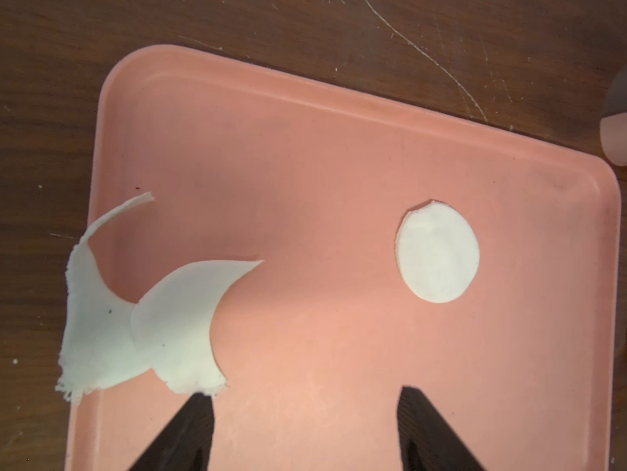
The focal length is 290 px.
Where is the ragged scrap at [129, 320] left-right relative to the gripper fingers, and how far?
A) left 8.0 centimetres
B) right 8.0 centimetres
A
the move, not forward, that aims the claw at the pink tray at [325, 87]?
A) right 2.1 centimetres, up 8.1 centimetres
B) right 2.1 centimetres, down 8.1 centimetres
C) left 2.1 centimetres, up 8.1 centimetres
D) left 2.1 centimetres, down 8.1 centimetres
A
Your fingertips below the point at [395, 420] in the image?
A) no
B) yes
A
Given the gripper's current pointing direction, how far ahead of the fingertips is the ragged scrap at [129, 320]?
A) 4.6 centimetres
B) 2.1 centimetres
A
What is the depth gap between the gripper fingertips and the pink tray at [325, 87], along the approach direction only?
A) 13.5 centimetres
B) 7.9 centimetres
A
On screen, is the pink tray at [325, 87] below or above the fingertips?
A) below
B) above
B
